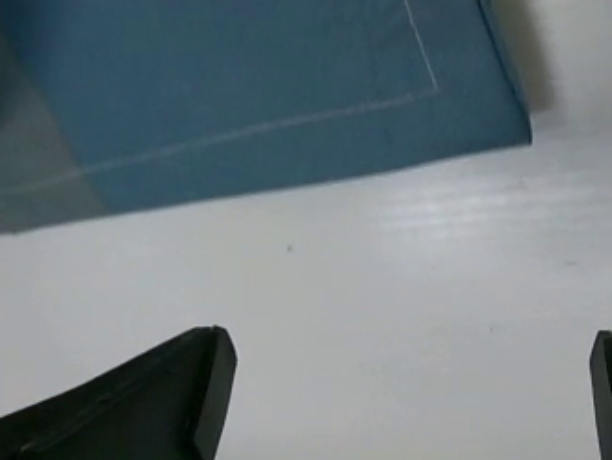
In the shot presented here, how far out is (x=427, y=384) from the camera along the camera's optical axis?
0.855 feet

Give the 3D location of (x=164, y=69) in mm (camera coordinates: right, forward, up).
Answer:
(-44, 244, 51)

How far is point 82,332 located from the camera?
351 mm

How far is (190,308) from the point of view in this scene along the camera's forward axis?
30.4 cm

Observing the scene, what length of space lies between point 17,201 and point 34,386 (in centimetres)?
12.5

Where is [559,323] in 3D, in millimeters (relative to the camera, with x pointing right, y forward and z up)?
(79, 219, -29)

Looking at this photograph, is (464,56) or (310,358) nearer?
(464,56)

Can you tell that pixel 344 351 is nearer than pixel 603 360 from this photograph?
No

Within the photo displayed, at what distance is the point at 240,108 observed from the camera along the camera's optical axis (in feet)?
0.775

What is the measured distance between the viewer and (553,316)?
0.716ft

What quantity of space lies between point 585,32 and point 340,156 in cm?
8.3

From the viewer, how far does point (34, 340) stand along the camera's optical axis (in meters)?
0.375

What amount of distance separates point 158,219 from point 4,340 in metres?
0.151

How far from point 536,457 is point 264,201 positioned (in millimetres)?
134

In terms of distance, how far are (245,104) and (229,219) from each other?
0.049 metres

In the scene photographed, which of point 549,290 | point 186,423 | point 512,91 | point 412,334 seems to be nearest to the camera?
point 186,423

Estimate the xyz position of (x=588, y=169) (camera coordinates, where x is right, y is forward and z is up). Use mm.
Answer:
(76, 189, 17)

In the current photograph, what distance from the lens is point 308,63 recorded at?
8.47 inches

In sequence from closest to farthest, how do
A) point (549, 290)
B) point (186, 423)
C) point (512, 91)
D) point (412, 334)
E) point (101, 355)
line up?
point (186, 423) → point (512, 91) → point (549, 290) → point (412, 334) → point (101, 355)

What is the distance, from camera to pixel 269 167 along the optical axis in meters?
0.243

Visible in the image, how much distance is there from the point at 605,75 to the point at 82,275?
9.24 inches

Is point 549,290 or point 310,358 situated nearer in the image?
point 549,290

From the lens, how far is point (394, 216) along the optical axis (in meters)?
0.230
